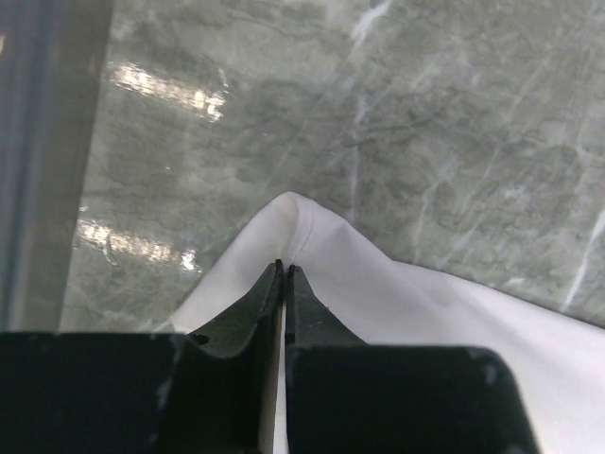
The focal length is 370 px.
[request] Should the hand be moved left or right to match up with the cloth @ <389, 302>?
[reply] right
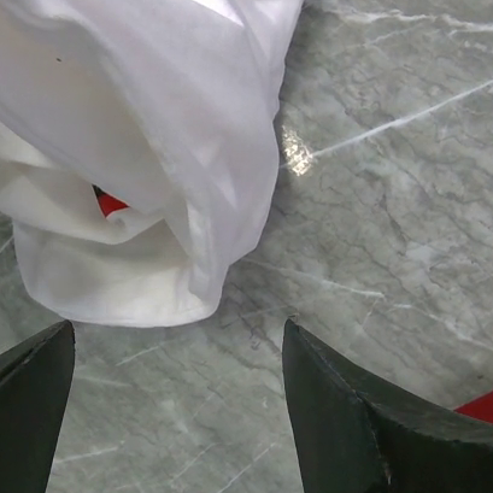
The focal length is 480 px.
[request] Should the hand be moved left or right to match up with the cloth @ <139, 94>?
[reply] left
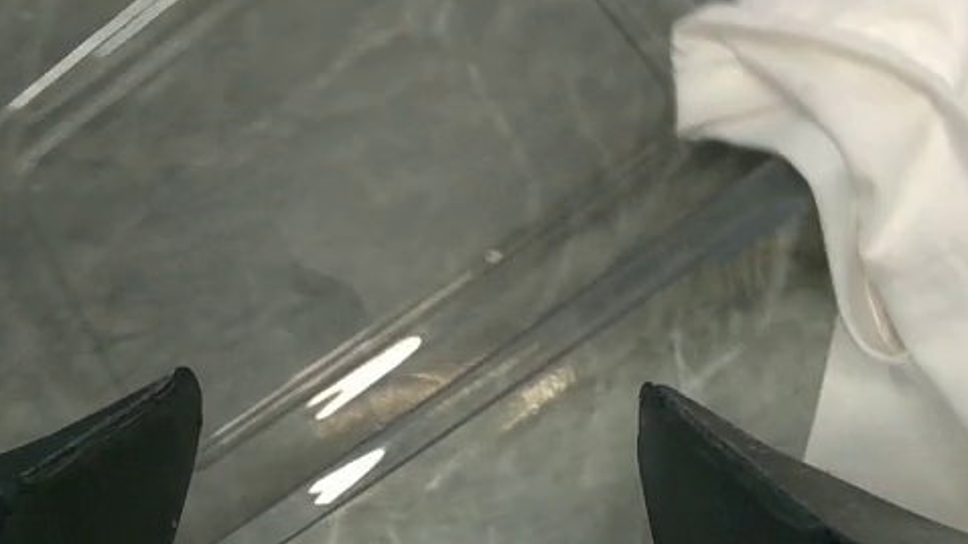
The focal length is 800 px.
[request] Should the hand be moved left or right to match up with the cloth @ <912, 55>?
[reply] right
